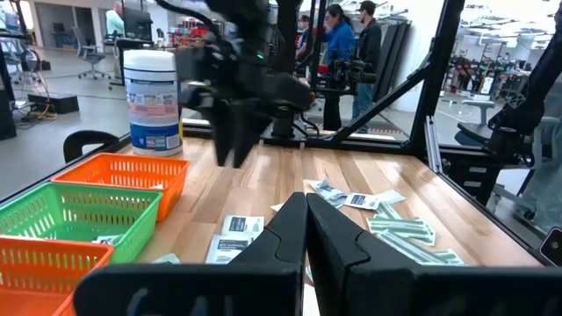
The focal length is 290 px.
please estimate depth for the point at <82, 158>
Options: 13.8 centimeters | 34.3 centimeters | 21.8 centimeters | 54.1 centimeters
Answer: 54.1 centimeters
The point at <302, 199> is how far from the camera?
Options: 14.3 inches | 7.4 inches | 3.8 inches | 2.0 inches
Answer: 3.8 inches
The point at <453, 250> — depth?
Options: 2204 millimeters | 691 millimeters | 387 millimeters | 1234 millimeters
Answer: 387 millimeters
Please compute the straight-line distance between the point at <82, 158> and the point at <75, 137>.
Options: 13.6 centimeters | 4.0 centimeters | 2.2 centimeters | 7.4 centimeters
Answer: 7.4 centimeters
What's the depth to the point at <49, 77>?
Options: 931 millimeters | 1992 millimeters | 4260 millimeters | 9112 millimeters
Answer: 4260 millimeters
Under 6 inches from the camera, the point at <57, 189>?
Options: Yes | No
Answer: No
